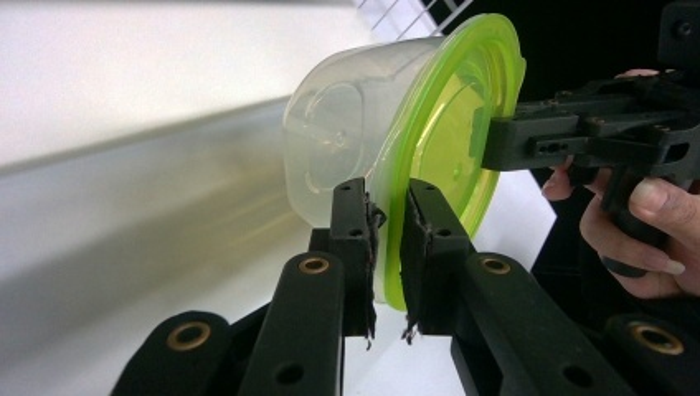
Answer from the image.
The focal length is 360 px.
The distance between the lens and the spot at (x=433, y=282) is 7cm.
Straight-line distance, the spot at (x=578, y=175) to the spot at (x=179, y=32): 24cm.
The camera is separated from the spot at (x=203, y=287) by 18cm.
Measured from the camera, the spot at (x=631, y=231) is 20cm away.
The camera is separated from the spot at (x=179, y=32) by 21cm.
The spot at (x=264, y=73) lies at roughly 24cm from the camera.
